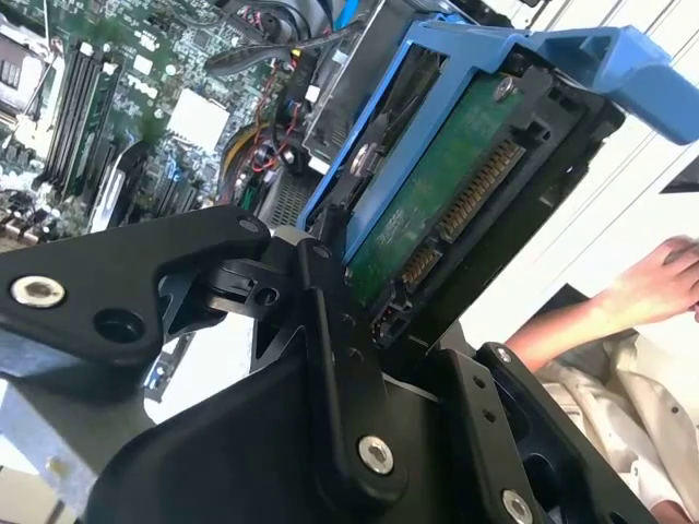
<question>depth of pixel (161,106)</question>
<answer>0.393 metres.</answer>
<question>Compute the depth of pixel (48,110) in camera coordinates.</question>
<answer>0.392 metres.</answer>
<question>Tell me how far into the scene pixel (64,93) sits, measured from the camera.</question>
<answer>0.381 metres.</answer>
